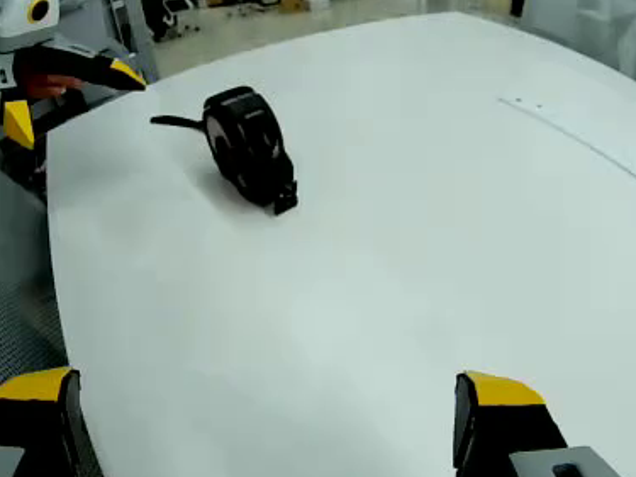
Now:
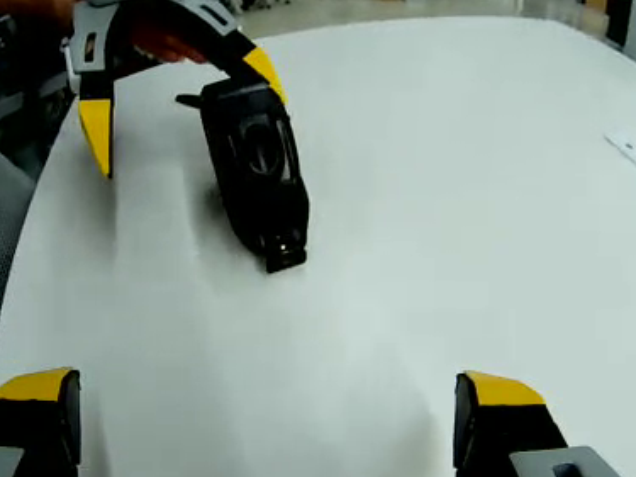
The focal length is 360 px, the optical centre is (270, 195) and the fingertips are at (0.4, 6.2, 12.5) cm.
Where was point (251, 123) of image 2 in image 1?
[252, 115]
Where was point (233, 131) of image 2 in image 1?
[244, 122]
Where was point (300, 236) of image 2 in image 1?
[291, 188]
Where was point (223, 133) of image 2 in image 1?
[233, 124]
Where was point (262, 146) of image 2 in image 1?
[264, 130]
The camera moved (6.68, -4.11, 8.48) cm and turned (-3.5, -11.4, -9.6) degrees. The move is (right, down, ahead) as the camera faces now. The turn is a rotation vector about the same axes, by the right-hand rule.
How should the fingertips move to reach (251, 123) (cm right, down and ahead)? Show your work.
Match in image 1: (252, 115)
Lens distortion: small
With the camera's turn undone = (252, 115) rotated by (3.5, 11.4, 9.6) degrees = (340, 94)
Shift in x = 340 - 251 = 89 px
Pixels from centre = 340 - 270 = 70 px
Depth = (focal length * move right - pixels from centre * move ahead) / shift = (360 * 6.68 - 70 * 8.48) / 89 = (2404.8 - 593.6) / 89 = 1811.2 / 89 = 20.4 cm
Right of the camera = (x - centre x) * depth / focal length = (251 - 270) * 20.4 / 360 = -1.1 cm
Down from the camera = (y - centre y) * depth / focal length = (123 - 195) * 20.4 / 360 = -4.1 cm
From the fingertips = (right, down, depth) - fingertips = (-1.1, -4.1, 20.4) - (0.4, 6.2, 12.5) = (-1.5, -10.3, 7.9) cm
Would the fingertips close on that exact spot? no
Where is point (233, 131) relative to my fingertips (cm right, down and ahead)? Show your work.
Match in image 1: (244, 122)
Lens distortion: small
With the camera's turn undone = (244, 122) rotated by (3.5, 11.4, 9.6) degrees = (331, 101)
Shift in x = 331 - 233 = 98 px
Pixels from centre = 331 - 270 = 61 px
Depth = (focal length * move right - pixels from centre * move ahead) / shift = (360 * 6.68 - 61 * 8.48) / 98 = (2404.8 - 517.28) / 98 = 1887.52 / 98 = 19.3 cm
Right of the camera = (x - centre x) * depth / focal length = (233 - 270) * 19.3 / 360 = -2.0 cm
Down from the camera = (y - centre y) * depth / focal length = (131 - 195) * 19.3 / 360 = -3.4 cm
From the fingertips = (right, down, depth) - fingertips = (-2.0, -3.4, 19.3) - (0.4, 6.2, 12.5) = (-2.4, -9.6, 6.8) cm
Would the fingertips close on that exact spot? no
